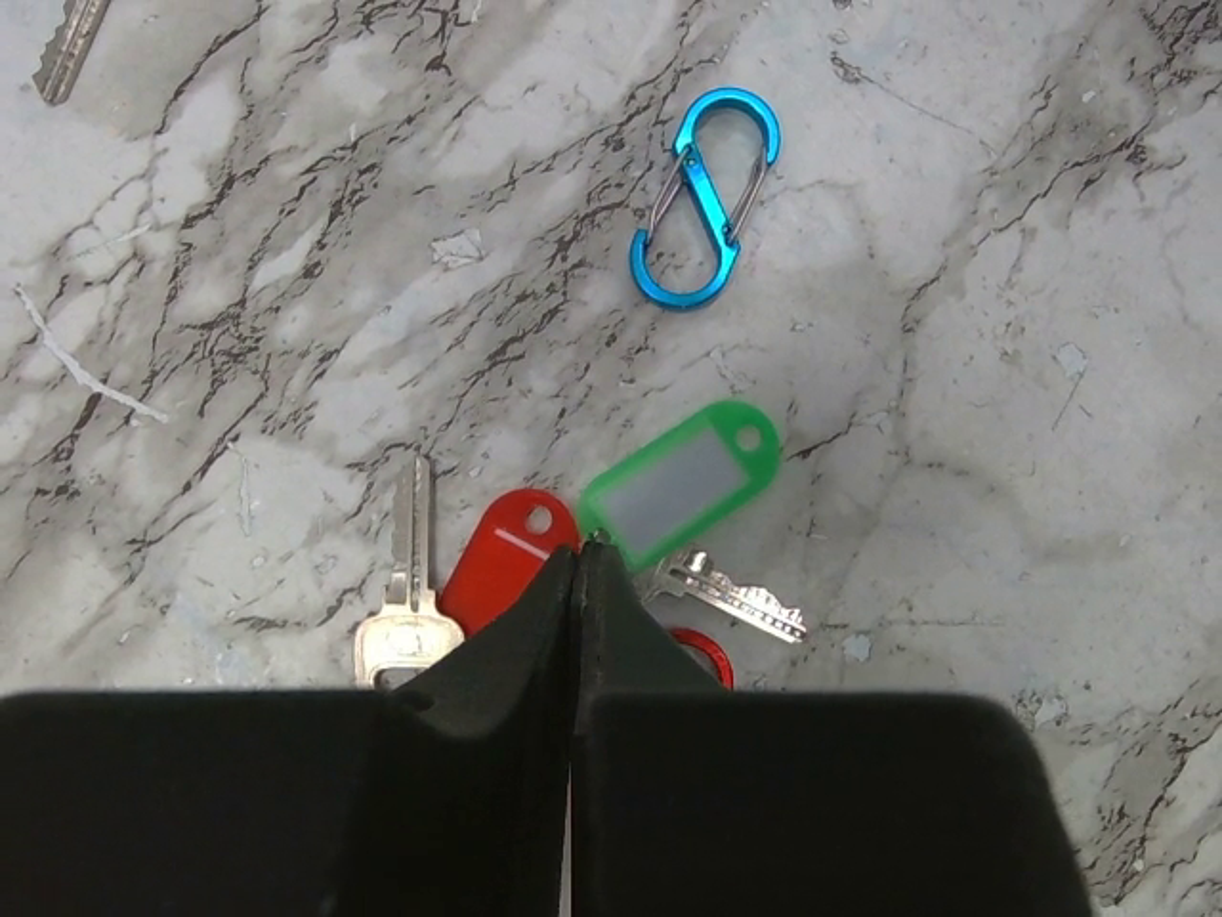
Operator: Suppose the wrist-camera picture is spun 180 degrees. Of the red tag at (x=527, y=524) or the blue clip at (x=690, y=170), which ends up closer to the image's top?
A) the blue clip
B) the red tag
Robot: B
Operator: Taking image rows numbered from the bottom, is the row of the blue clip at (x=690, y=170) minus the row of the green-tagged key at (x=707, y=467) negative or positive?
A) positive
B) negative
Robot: A
